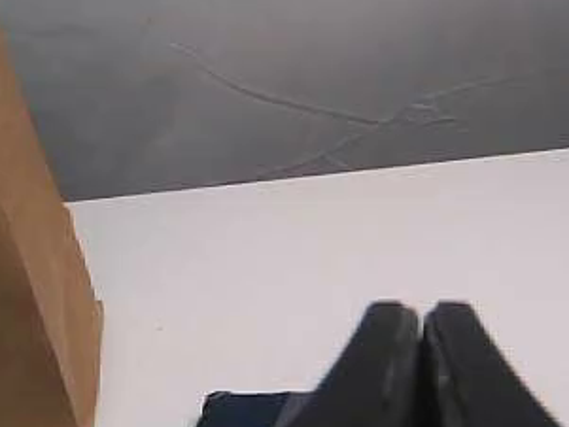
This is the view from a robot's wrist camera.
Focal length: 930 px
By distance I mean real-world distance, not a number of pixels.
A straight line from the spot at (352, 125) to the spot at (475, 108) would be 0.135 m long.
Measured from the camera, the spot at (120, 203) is 0.751 m away.
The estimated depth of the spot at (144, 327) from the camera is 0.580 m.
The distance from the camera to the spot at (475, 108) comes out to 0.978 m.
